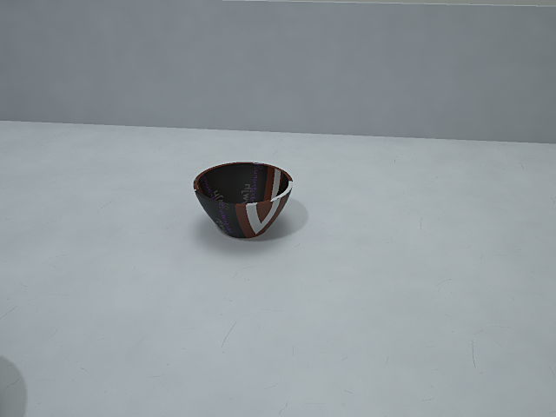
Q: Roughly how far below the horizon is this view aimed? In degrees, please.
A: 30
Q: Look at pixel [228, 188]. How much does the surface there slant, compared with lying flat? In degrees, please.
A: 63
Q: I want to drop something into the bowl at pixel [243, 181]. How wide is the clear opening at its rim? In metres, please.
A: 0.085
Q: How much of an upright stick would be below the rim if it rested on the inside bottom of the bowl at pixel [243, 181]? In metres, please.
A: 0.046
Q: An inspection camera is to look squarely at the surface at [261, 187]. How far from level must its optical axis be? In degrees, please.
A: 26
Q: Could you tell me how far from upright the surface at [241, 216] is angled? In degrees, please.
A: 21
